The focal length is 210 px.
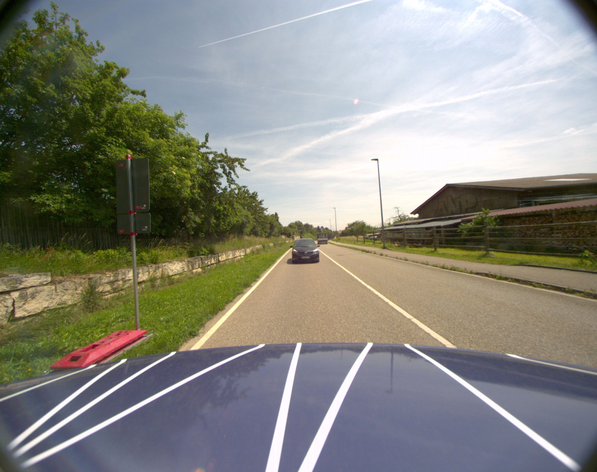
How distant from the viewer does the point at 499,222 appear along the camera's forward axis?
508 inches

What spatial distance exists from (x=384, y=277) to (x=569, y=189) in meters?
21.1

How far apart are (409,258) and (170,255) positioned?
12579mm

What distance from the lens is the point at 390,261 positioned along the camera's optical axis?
41.5 ft

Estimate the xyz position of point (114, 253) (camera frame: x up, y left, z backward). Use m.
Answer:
(-0.51, 6.41, -7.25)

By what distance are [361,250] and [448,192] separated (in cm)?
1453

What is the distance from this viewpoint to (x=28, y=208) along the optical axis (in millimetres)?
5737

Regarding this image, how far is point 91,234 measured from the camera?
24.2 ft

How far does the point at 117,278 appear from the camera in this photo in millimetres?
5667

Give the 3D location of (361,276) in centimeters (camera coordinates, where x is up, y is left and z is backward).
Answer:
(-153, -248, -836)

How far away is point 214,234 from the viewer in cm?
1516

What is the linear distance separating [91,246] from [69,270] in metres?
2.56

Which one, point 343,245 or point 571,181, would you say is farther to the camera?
point 343,245

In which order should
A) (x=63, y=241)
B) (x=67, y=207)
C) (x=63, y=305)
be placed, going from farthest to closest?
(x=63, y=241) > (x=67, y=207) > (x=63, y=305)

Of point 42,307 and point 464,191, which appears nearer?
point 42,307

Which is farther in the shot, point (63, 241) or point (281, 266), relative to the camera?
point (281, 266)

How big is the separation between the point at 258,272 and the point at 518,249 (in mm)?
14477

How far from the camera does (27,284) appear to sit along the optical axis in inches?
152

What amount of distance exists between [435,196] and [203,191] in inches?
1100

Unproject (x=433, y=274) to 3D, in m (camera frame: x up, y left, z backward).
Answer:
(-1.39, -5.20, -8.15)

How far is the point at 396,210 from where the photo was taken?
45.9 meters

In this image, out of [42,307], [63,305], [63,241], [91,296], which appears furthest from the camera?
[63,241]

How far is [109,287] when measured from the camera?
5358mm
